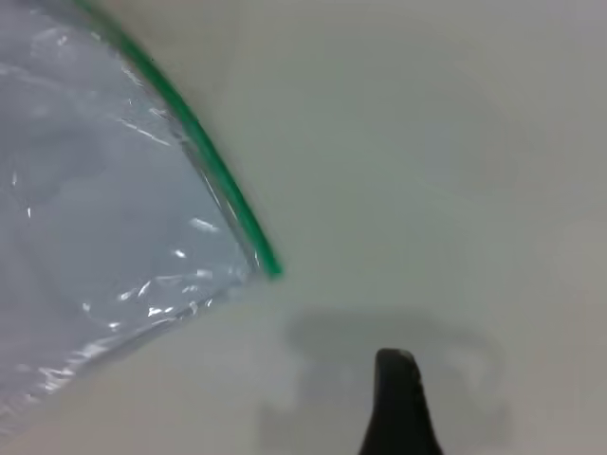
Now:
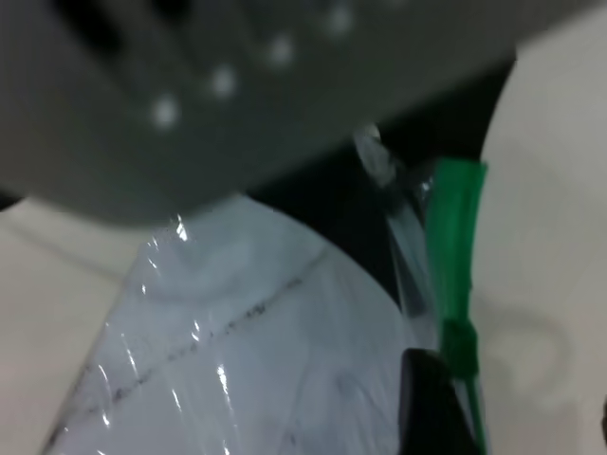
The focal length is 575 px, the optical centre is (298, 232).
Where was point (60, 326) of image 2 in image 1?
out of view
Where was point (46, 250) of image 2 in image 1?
out of view
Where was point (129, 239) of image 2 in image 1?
out of view
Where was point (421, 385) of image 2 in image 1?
on the gripper
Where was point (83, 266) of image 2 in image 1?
out of view
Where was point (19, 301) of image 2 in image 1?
out of view
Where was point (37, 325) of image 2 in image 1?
out of view
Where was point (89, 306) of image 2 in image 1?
out of view
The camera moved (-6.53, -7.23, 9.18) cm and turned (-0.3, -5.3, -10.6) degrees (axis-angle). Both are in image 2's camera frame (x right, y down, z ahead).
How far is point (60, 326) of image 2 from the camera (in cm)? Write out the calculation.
Same point in image 1: out of view, so can't triangulate
Depth ≈ 29.9 cm
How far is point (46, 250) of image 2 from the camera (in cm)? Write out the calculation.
Same point in image 1: out of view, so can't triangulate
Depth ≈ 30.6 cm
